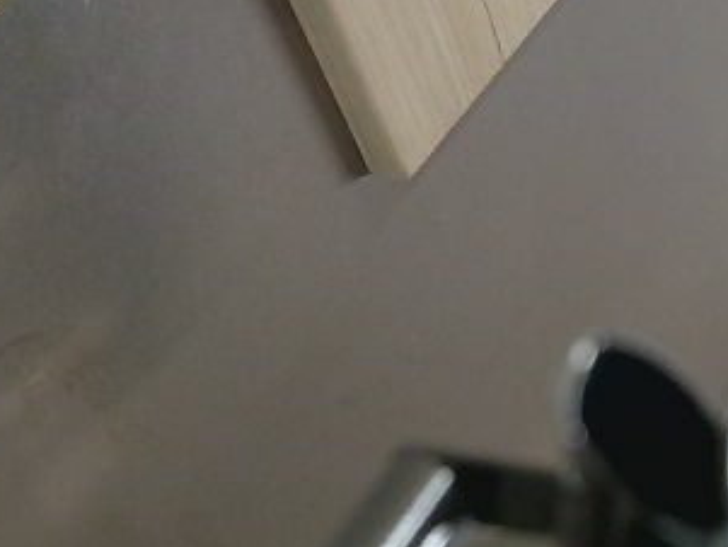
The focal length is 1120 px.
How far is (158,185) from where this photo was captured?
30.7 centimetres

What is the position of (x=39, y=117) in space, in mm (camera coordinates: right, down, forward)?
(-77, -37, 276)

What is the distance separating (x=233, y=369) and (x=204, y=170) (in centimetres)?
6.2

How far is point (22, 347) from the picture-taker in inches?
11.18

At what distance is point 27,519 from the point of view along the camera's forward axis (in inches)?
11.60

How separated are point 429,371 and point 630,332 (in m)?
0.17

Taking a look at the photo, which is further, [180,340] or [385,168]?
[385,168]

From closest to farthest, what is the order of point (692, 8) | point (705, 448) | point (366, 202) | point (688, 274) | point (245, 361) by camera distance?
point (705, 448) < point (245, 361) < point (366, 202) < point (692, 8) < point (688, 274)

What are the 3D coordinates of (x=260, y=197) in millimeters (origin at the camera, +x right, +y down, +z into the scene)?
(-30, -23, 336)

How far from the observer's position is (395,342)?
40.1 cm

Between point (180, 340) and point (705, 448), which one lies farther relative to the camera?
point (180, 340)

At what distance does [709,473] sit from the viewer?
20.9cm

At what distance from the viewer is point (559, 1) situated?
44.3 cm

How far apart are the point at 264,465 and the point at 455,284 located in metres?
0.11

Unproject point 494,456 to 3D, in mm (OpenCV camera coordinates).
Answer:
(55, 77, 469)

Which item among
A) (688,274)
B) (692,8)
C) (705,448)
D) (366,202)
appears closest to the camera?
(705,448)

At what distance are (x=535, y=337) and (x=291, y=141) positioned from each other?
0.18m

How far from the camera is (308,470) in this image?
377mm

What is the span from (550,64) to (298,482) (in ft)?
0.64

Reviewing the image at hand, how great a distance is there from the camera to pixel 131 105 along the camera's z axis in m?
0.29

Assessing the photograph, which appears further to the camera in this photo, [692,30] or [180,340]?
[692,30]

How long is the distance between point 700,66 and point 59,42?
0.37 meters

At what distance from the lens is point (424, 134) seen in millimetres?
364
